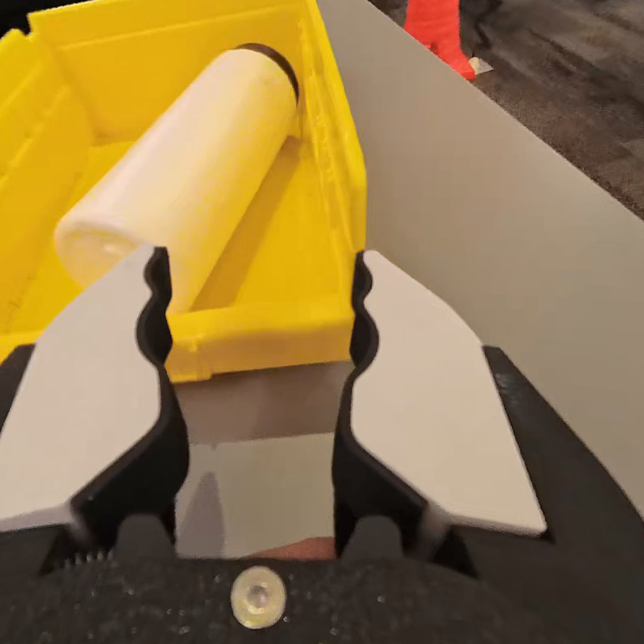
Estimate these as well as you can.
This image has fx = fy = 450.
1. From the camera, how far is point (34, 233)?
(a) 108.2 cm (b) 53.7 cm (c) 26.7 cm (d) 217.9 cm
c
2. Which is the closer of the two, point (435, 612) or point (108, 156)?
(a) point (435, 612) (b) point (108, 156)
a
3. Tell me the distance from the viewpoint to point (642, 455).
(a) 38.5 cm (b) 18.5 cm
b
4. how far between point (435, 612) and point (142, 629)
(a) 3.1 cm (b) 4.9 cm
a
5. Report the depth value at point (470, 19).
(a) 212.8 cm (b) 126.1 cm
a
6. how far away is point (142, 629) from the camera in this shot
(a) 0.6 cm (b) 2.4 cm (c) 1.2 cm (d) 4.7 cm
d
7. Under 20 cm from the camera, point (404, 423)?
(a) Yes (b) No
a
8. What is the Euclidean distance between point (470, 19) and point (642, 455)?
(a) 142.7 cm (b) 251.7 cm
b
